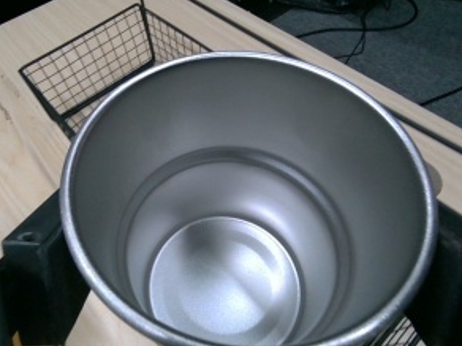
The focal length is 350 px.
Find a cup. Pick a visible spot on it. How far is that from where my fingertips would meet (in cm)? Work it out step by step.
Where the fingertips would meet: at (226, 189), depth ≈ 11.2 cm
Cup: at (244, 217), depth ≈ 12.4 cm
Ahead = object depth - fingertip depth = 12.4 - 11.2 = 1.2 cm
Right of the fingertips ≈ 0.8 cm
Down from the fingertips ≈ 1.1 cm
Total distance = sqrt(ahead^2 + right^2 + down^2) = sqrt(1.2^2 + 0.8^2 + 1.1^2) = 1.8 cm
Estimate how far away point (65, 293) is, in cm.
7.2
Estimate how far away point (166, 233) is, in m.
0.121
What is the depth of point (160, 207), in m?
0.112
